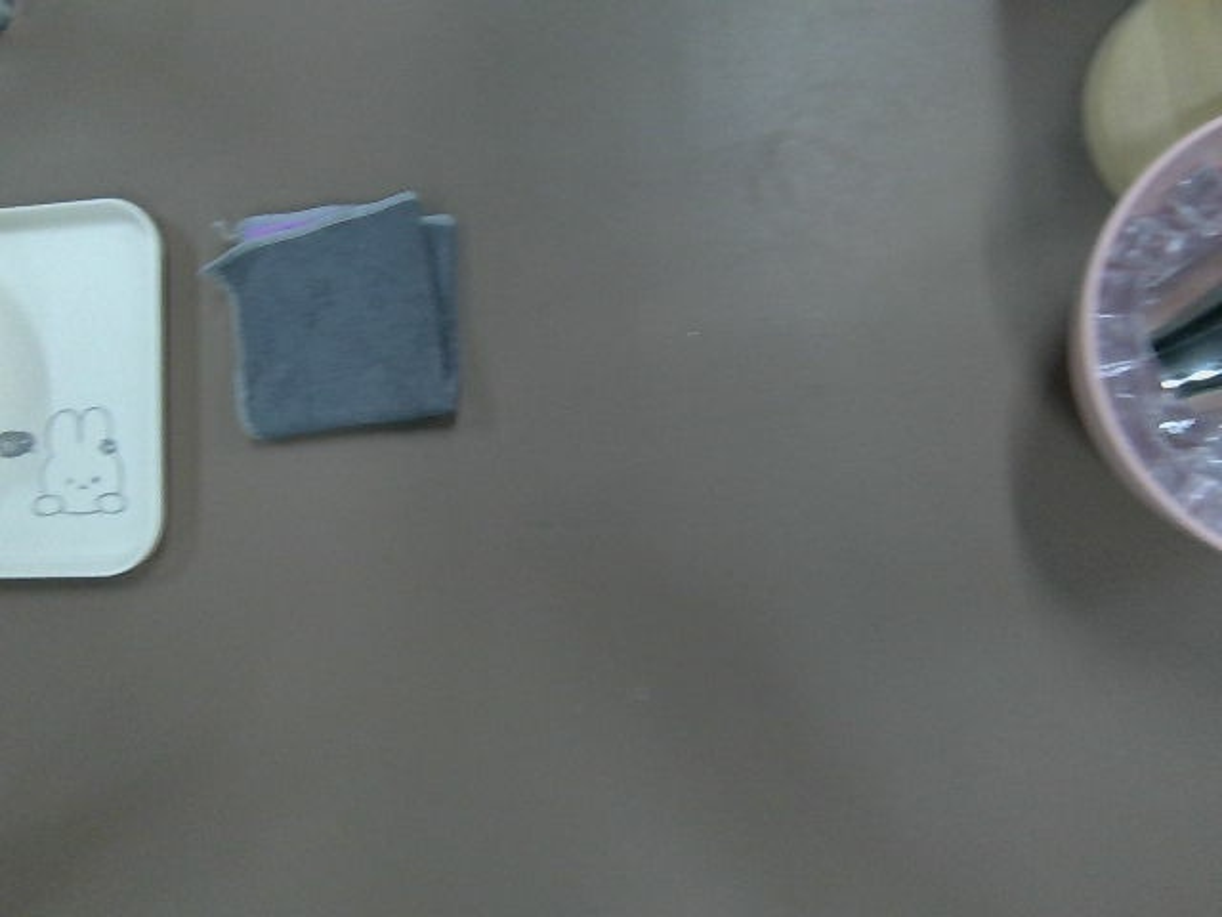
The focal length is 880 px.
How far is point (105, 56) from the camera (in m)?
0.55
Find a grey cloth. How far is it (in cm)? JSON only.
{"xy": [340, 291], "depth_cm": 51.0}
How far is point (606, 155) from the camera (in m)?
0.49
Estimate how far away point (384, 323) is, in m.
0.50
